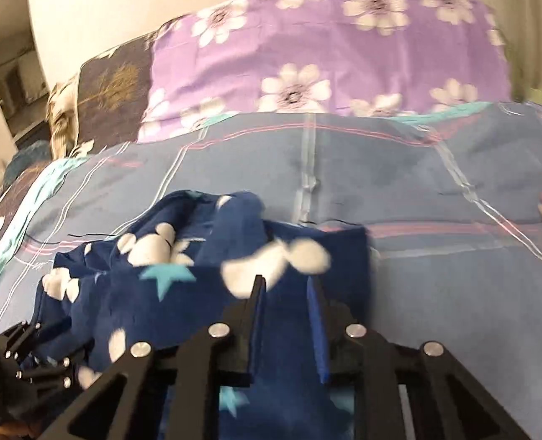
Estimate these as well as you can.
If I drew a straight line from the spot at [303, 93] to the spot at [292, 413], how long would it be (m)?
Straight line: 0.84 metres.
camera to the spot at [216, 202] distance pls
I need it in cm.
Roughly 35 centimetres.
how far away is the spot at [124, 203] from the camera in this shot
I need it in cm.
The camera is 50 centimetres from the spot at [124, 203].
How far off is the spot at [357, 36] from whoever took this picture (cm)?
It's about 67 centimetres away.
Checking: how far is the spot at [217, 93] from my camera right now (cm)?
The camera is 82 centimetres from the spot at [217, 93].
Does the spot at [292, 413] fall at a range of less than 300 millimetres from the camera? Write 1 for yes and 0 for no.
1
